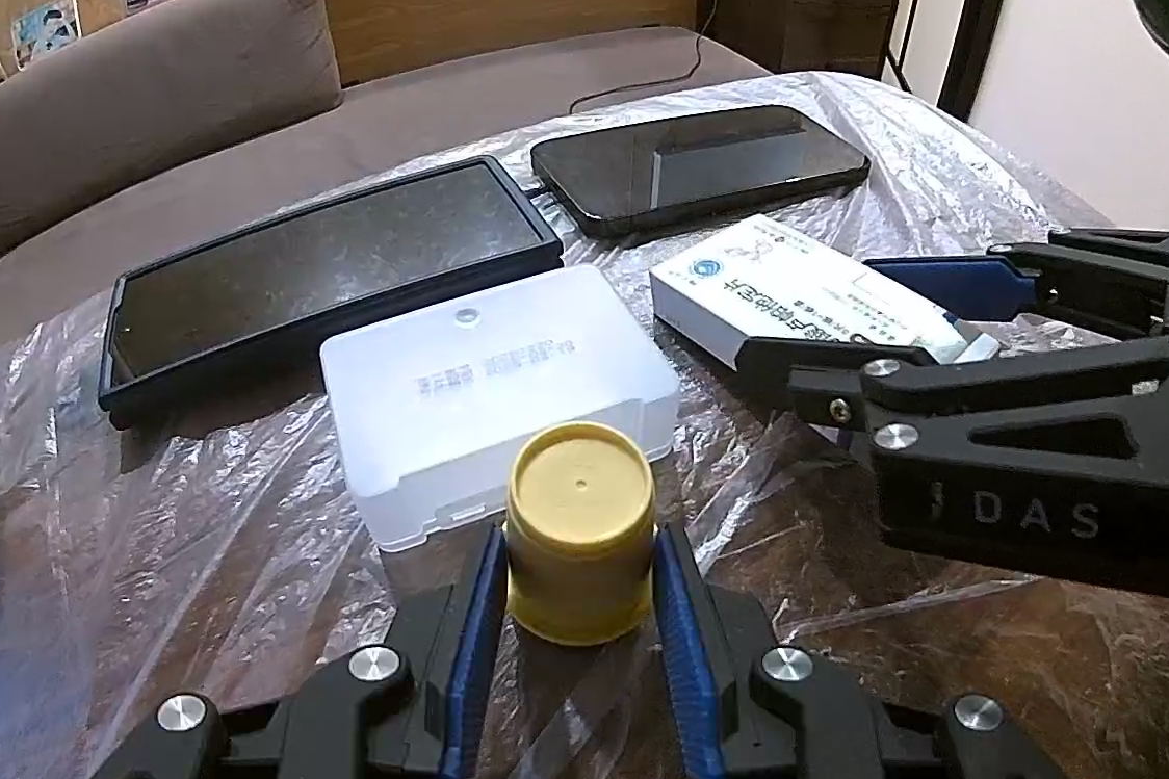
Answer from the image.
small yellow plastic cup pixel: <579, 549>
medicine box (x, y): <774, 291>
